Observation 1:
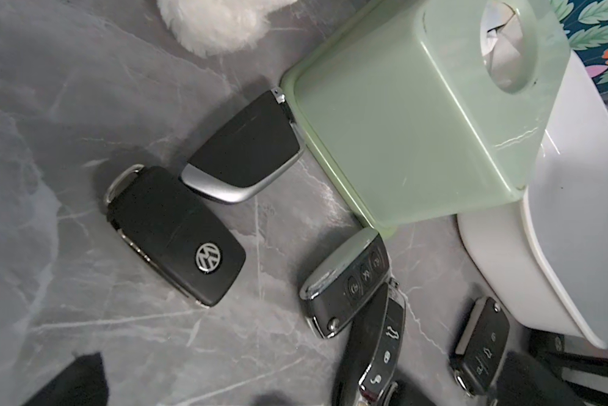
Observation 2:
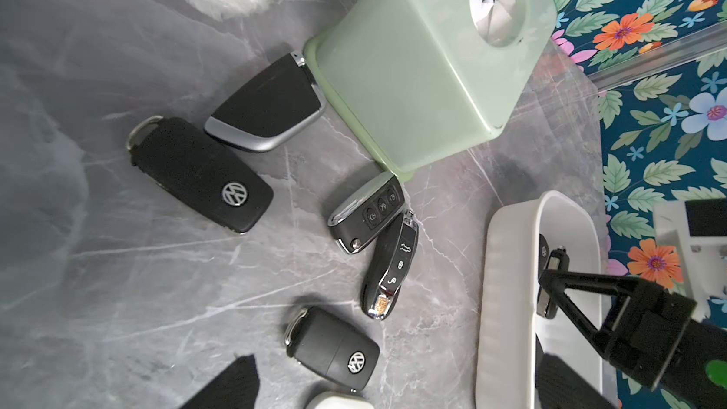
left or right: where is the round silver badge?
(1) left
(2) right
1
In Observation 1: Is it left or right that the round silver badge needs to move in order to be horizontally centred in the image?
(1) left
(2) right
2
